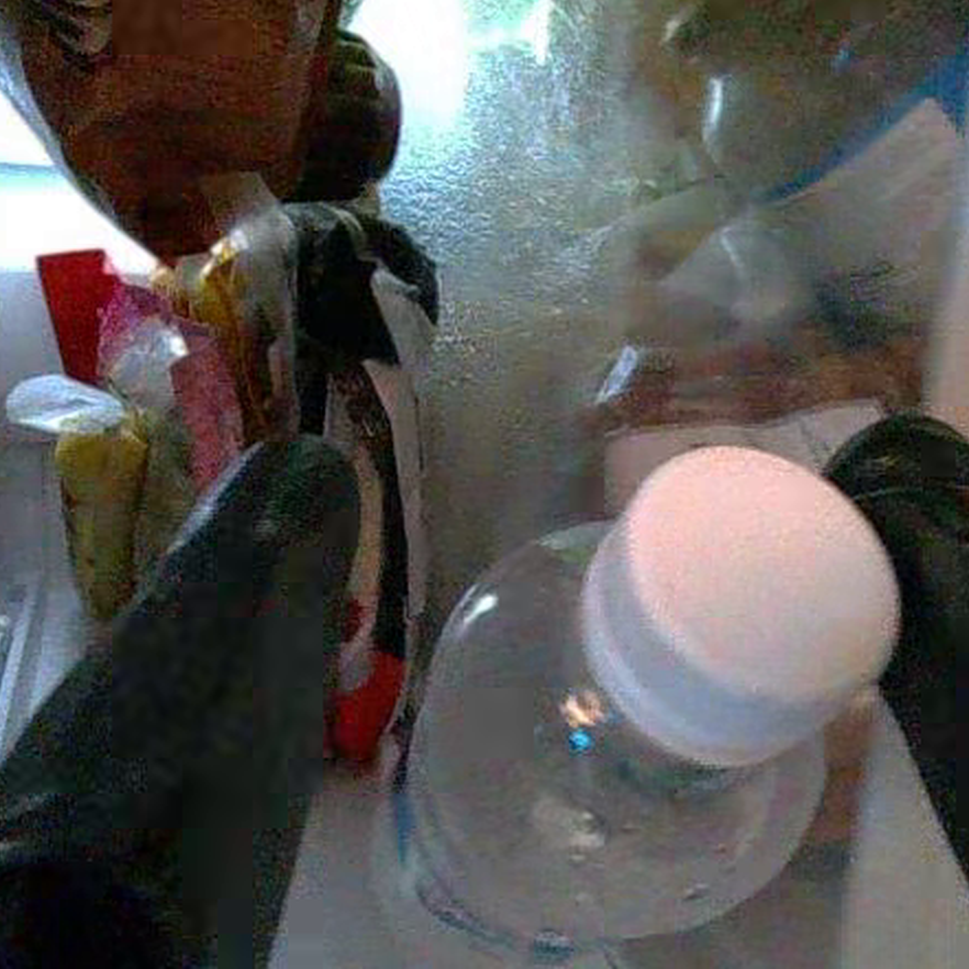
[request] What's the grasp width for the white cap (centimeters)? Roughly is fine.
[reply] 3cm.
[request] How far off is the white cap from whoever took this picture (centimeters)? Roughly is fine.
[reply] 8cm.
